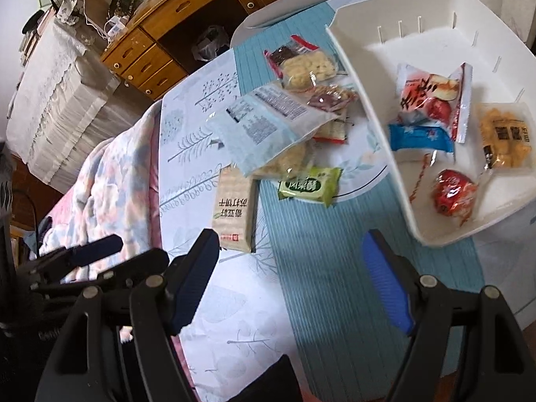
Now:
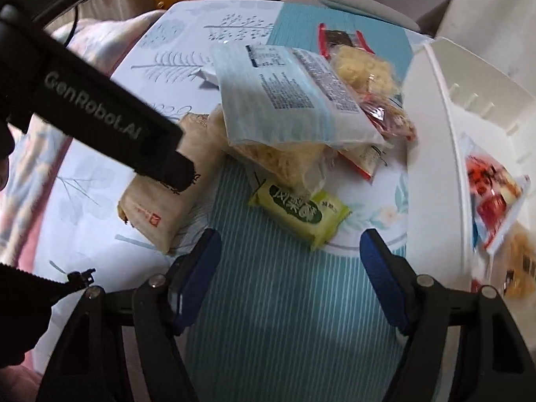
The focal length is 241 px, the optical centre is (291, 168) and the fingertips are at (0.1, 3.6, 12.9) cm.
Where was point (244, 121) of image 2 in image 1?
[245, 161]
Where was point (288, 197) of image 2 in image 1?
[297, 182]
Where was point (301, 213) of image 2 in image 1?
[308, 188]
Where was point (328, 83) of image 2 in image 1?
[282, 103]
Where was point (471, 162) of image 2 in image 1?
[408, 85]
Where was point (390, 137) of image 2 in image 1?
[338, 110]
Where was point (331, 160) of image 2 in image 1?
[314, 144]
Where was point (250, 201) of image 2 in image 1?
[280, 197]
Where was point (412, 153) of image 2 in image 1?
[364, 107]
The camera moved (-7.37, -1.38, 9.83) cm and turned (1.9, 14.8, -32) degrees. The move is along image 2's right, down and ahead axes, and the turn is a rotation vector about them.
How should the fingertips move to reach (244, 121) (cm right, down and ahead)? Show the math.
Match in image 1: (245, 161)
Lens distortion: small
Without the rotation = (245, 161) rotated by (-1.9, -14.8, 32) degrees = (189, 125)
Parallax in x = 189 − 244 = -55 px
Pixels from centre = 189 − 291 = -102 px
Depth = (focal length × move right − pixels from centre × move ahead) ÷ parallax = (241 × (-7.37) − (-102) × 9.83) ÷ (-55) = (-1776.17 − (-1002.66)) ÷ (-55) = -773.51 ÷ (-55) = 14.1 cm
Right of the camera = (x − centre x) × depth ÷ focal length = (244 − 291) × 14.1 ÷ 241 = -2.7 cm
Down from the camera = (y − centre y) × depth ÷ focal length = (121 − 168) × 14.1 ÷ 241 = -2.7 cm
From the fingertips = (right, down, depth) − fingertips = (-2.7, -2.7, 14.1) − (0.1, 3.6, 12.9) = (-2.8, -6.3, 1.2) cm
Would closing now pinch that exact spot? no
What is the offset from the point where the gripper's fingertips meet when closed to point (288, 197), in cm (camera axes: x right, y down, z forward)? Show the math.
Match in image 1: (297, 182)
Lens distortion: small
Without the rotation = (297, 182) rotated by (-1.9, -14.8, 32) degrees = (226, 174)
Parallax in x = 226 − 288 = -62 px
Pixels from centre = 226 − 291 = -65 px
Depth = (focal length × move right − pixels from centre × move ahead) ÷ parallax = (241 × (-7.37) − (-65) × 9.83) ÷ (-62) = (-1776.17 − (-638.95)) ÷ (-62) = -1137.22 ÷ (-62) = 18.3 cm
Right of the camera = (x − centre x) × depth ÷ focal length = (288 − 291) × 18.3 ÷ 241 = -0.2 cm
Down from the camera = (y − centre y) × depth ÷ focal length = (197 − 168) × 18.3 ÷ 241 = 2.2 cm
From the fingertips = (right, down, depth) − fingertips = (-0.2, 2.2, 18.3) − (0.1, 3.6, 12.9) = (-0.3, -1.4, 5.4) cm
Would closing now pinch that exact spot? no
